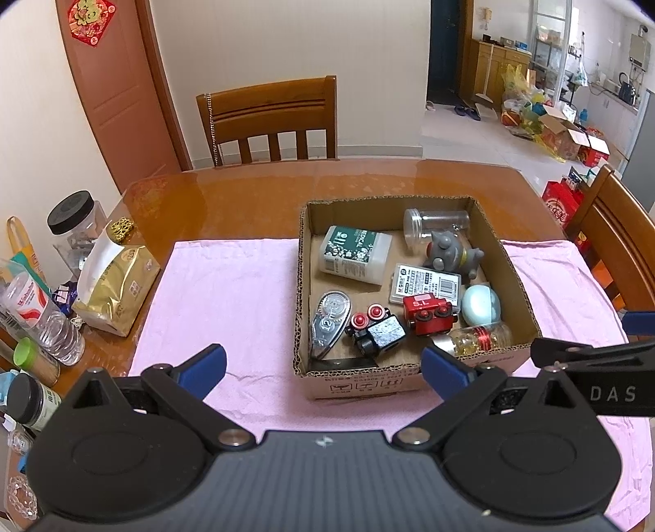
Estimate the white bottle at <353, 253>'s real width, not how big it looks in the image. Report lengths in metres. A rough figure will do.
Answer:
0.08
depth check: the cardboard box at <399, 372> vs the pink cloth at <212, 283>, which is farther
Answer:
pink cloth
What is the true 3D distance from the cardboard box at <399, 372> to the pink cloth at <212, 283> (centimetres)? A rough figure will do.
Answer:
29
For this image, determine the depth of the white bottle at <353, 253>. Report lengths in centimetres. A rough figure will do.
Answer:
36
